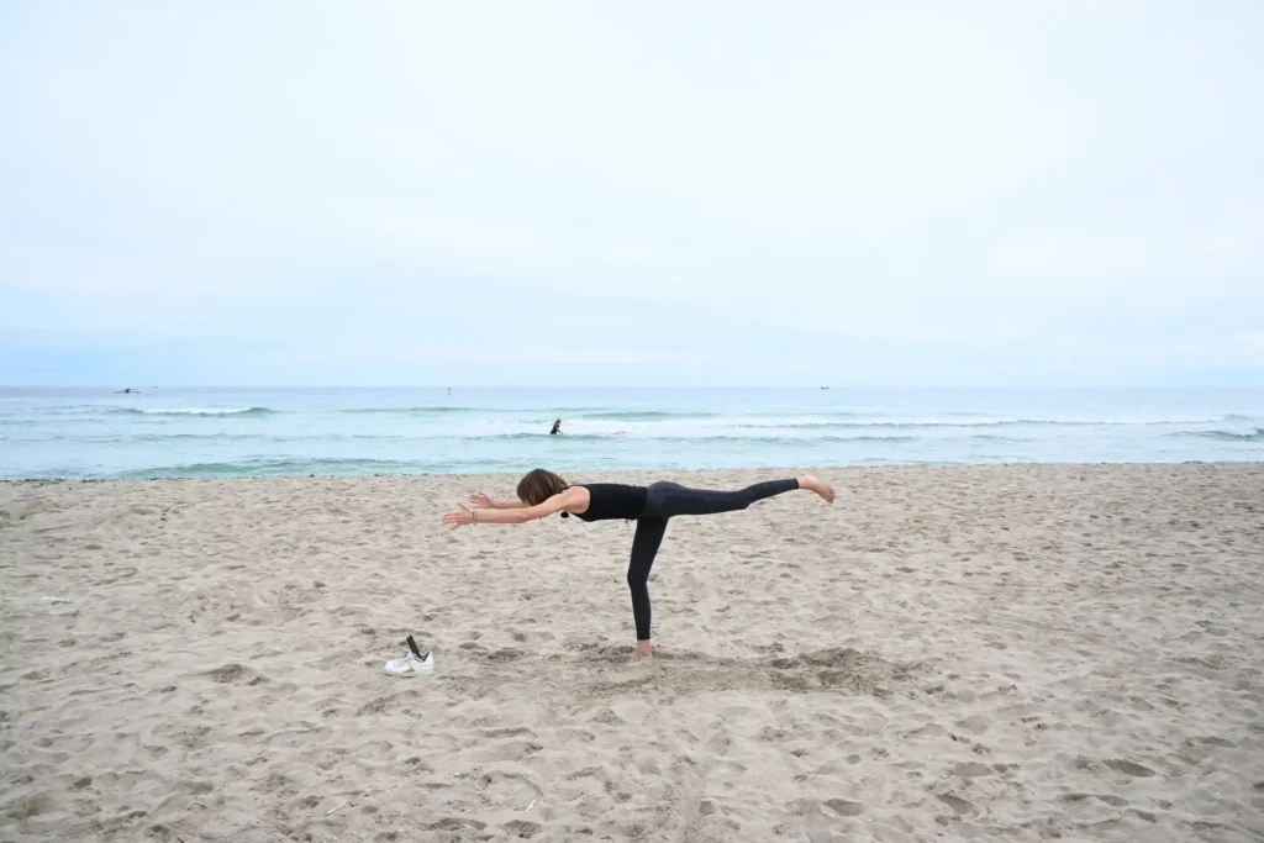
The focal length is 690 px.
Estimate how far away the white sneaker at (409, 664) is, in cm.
476.6
